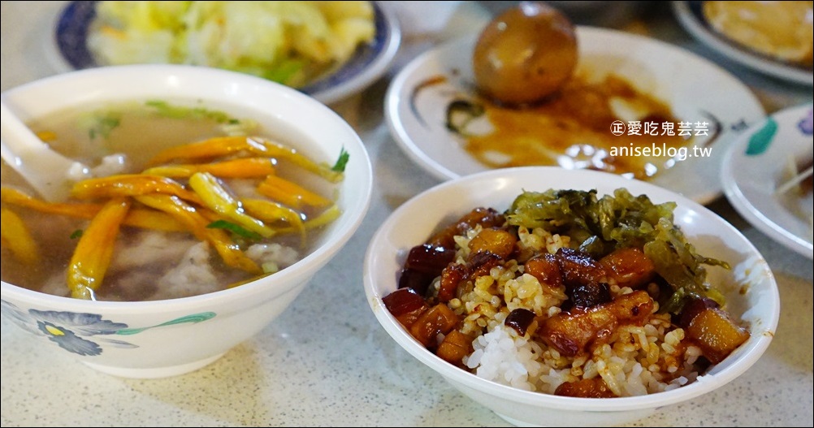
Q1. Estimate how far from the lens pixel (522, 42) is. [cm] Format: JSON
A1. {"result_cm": 41.3}

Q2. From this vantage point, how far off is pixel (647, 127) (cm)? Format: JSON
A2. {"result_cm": 42.3}

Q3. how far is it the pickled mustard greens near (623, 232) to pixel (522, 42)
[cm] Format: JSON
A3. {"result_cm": 14.7}

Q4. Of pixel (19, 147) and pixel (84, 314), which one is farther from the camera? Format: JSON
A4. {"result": "pixel (19, 147)"}

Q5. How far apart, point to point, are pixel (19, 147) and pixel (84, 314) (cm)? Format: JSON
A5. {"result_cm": 10.2}

